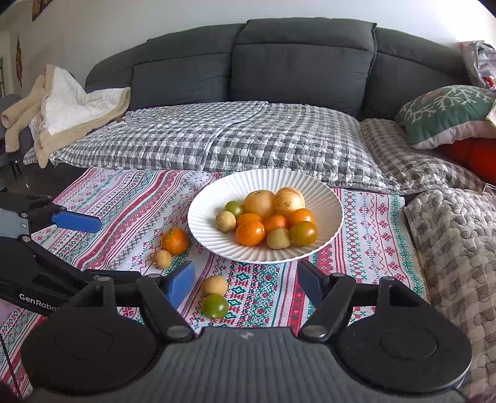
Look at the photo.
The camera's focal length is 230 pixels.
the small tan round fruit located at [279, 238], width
About 2.9 centimetres, judging by the image.
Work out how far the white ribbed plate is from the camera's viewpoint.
Roughly 32.9 centimetres from the viewpoint.
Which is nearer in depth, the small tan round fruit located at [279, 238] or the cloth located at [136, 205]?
Pretty sure it's the small tan round fruit.
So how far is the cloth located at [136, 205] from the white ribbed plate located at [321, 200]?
~32.3 centimetres
